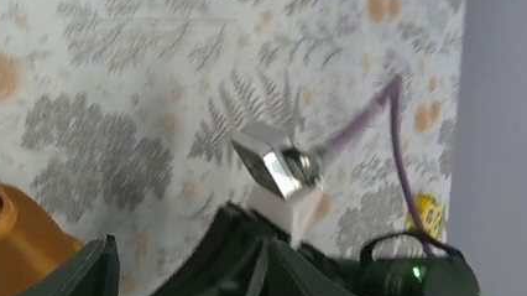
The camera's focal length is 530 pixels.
(1) Left or right of the claw is the cloth @ x=29, y=30?
Solution: Left.
(2) How much farther forward along the approach axis is the cloth @ x=29, y=30 than the fingertips?
Solution: 211 mm.
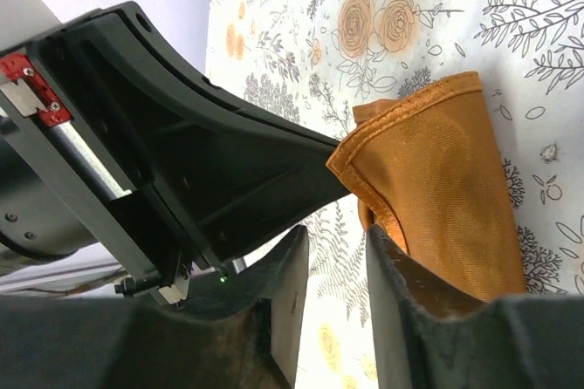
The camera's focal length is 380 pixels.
(3) Left or right of the claw is the cloth @ x=418, y=164?
Solution: Right.
(4) How much farther forward along the approach axis is the cloth @ x=418, y=164 than the fingertips?
Solution: 22 mm.
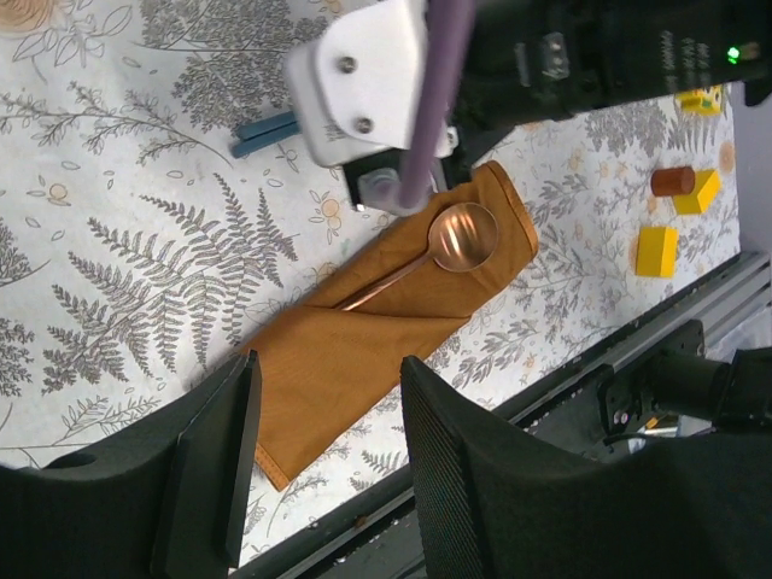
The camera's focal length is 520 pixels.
(5) Left or right of the claw is the spoon?
Solution: Right.
(6) How much farther forward along the approach axis is the spoon than the fingertips?
Solution: 191 mm.
